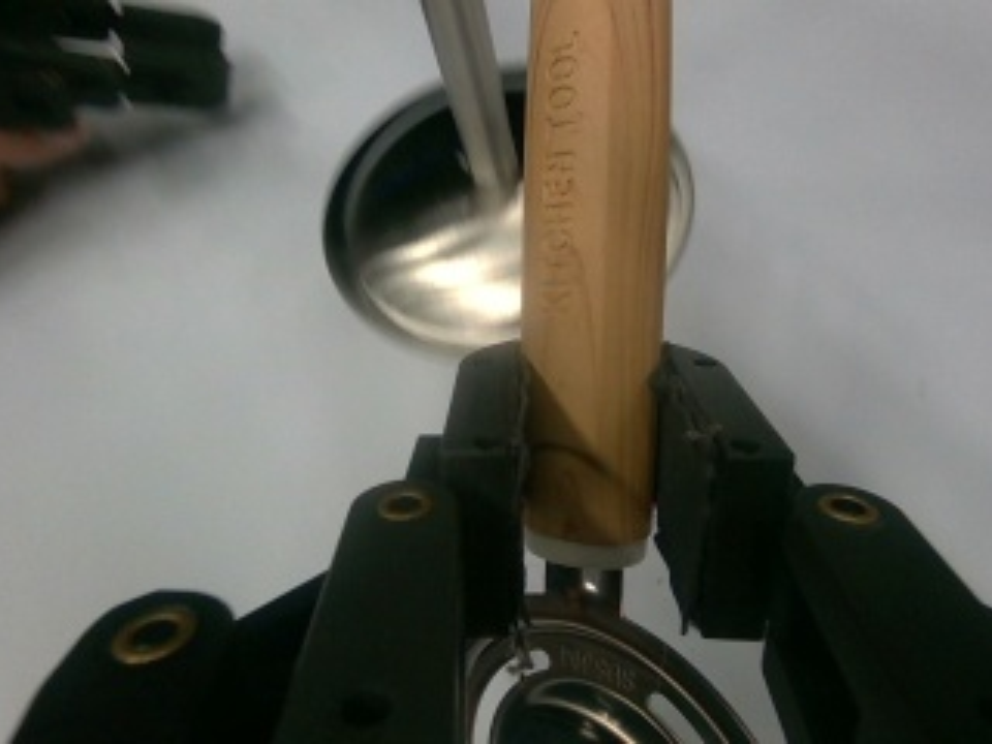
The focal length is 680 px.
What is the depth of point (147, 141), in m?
0.317
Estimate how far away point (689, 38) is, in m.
0.299
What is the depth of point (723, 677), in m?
0.186
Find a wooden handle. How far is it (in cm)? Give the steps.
Pixel: (599, 38)
Edge pixels: (526, 281), (662, 284)
Size in the image = sqrt((662 - 526)**2 + (284 - 281)**2) = 136 px
Physical size ~ 2.0 cm
Depth = focal length * physical size / size in the image = 680 * 2.0 / 136 = 10.0 cm
